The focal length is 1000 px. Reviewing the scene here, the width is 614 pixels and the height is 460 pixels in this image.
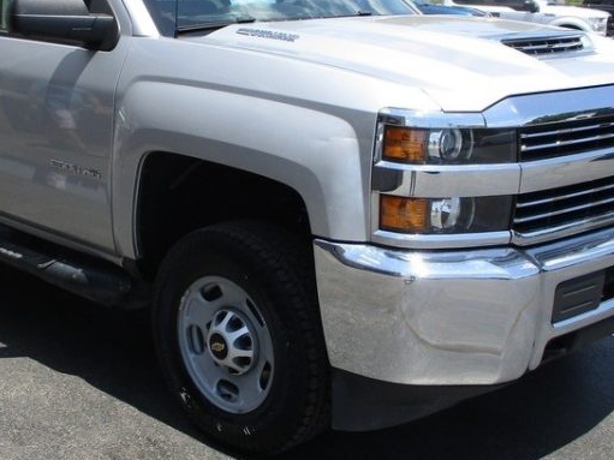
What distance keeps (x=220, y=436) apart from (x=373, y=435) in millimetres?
666

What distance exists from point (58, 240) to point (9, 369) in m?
0.65

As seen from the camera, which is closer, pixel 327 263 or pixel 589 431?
pixel 327 263

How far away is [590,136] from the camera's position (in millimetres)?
3504

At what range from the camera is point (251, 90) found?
139 inches

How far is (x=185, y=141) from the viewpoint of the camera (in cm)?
369

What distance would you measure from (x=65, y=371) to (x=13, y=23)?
1618 millimetres

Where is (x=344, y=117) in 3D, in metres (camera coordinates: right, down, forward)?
(0.12, -0.37, 3.24)

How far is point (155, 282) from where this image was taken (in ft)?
13.1

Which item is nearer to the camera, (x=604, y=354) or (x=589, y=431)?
(x=589, y=431)

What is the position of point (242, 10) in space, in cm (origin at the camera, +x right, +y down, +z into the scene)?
(-28, -96, 433)

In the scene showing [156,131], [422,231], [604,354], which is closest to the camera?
[422,231]

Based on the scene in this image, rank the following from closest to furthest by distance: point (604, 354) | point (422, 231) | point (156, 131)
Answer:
point (422, 231)
point (156, 131)
point (604, 354)

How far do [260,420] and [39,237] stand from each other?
1.61m

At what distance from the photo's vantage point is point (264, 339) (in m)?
3.64

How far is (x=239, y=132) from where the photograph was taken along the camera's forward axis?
3.52 m

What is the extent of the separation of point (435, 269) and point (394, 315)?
7.5 inches

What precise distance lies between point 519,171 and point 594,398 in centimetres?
165

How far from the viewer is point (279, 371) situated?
353 cm

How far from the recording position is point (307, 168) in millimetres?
3311

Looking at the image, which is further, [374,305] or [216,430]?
[216,430]

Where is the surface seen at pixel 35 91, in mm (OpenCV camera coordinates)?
(-1197, -608, 4318)

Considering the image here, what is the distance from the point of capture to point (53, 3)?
3931 millimetres
